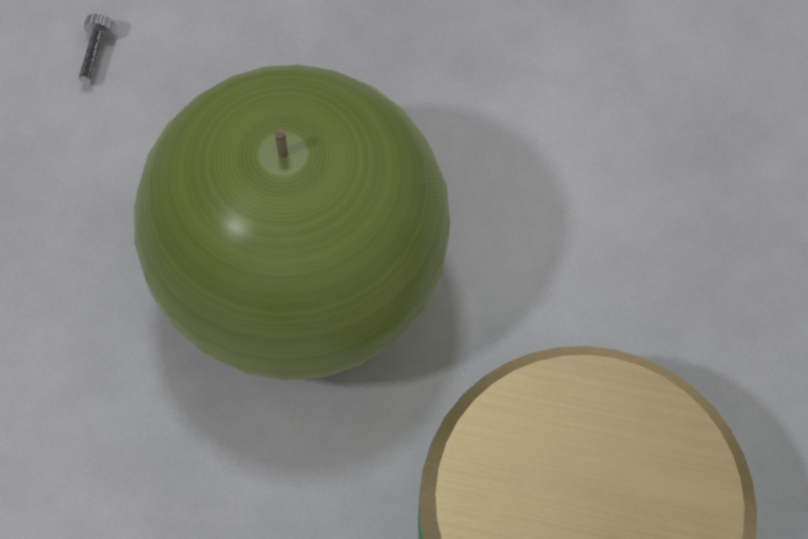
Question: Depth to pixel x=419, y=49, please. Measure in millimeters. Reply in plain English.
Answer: Maybe 474 millimeters.

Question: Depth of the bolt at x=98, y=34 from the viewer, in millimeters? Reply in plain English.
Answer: Maybe 468 millimeters.

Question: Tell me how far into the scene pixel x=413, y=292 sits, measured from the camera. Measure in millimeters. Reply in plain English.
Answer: Roughly 388 millimeters from the viewpoint.

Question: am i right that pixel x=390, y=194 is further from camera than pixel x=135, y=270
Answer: no

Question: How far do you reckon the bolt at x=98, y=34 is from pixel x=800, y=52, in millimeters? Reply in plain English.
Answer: Just about 218 millimeters.

